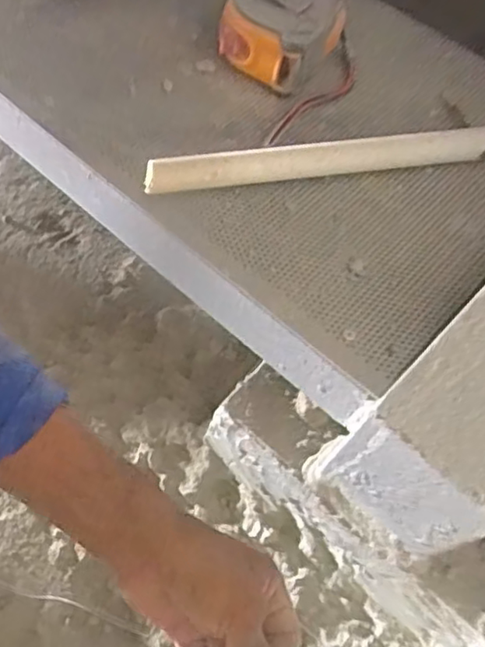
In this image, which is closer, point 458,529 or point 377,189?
point 458,529

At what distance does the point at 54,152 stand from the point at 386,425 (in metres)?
0.28

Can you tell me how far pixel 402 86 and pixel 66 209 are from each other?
35.3 centimetres

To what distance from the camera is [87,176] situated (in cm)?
41.4

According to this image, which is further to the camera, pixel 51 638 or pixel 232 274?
pixel 51 638

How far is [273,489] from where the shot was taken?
493 mm

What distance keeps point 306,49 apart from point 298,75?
0.02m

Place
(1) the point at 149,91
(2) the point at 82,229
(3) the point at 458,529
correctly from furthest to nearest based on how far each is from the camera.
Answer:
(2) the point at 82,229 → (1) the point at 149,91 → (3) the point at 458,529

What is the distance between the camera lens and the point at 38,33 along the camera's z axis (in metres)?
0.47

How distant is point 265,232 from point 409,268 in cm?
9.0

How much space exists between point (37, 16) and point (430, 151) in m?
0.31

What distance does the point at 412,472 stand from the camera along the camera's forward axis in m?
0.36

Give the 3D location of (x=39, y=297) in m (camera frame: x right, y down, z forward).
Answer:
(-0.207, -0.026, 0.609)

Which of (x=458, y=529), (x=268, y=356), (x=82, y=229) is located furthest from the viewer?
(x=82, y=229)

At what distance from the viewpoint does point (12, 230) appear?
2.088ft

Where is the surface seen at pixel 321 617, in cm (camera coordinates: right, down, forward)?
(5.9, 23.1, 49.4)

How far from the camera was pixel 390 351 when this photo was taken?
37.4cm

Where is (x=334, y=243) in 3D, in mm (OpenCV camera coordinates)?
(53, -48, 404)

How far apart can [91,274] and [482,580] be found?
429 millimetres

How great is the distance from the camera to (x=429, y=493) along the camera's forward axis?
364 mm

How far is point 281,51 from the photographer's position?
1.424 ft

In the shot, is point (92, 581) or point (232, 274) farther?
point (92, 581)

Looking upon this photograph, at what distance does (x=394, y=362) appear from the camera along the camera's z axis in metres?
0.37
